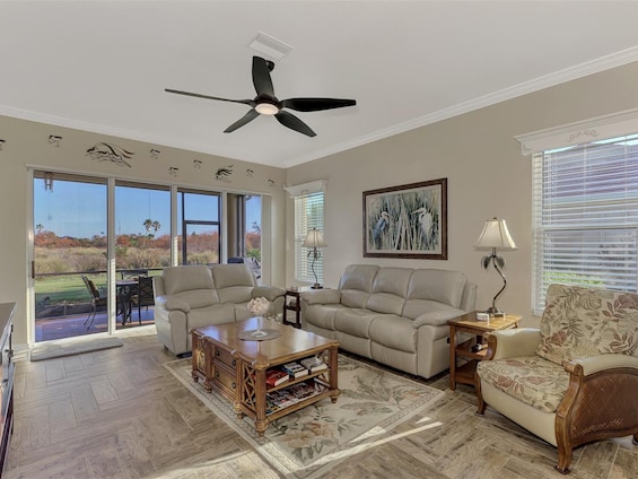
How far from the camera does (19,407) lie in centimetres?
284

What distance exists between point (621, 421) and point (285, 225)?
558 centimetres

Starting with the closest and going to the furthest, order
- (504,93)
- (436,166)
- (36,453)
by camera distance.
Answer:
(36,453) < (504,93) < (436,166)

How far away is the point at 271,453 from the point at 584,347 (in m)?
2.27

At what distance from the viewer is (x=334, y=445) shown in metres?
2.19

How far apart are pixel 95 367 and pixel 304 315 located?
235 cm

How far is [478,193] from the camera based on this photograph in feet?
12.2

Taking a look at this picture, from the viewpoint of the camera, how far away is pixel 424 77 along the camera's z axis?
10.6 feet

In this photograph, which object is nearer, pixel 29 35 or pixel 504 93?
pixel 29 35

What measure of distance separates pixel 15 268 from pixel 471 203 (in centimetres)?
559

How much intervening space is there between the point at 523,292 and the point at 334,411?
2.27 meters

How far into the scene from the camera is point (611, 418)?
1.99 meters

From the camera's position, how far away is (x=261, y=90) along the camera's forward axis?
8.56ft

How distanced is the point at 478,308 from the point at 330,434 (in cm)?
228

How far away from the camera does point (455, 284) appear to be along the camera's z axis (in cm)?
357

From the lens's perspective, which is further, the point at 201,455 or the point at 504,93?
the point at 504,93

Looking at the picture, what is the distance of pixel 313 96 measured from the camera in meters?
3.72

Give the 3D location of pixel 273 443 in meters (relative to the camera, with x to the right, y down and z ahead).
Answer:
(-0.30, 1.37, 2.24)

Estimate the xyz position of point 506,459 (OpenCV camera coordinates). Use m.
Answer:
(1.17, 1.36, 2.00)

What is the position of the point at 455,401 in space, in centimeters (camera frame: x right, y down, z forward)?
(116, 136, 274)

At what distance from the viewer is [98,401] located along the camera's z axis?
289cm

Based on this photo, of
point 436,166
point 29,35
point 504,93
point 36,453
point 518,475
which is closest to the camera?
point 518,475

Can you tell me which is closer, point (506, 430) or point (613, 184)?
point (506, 430)
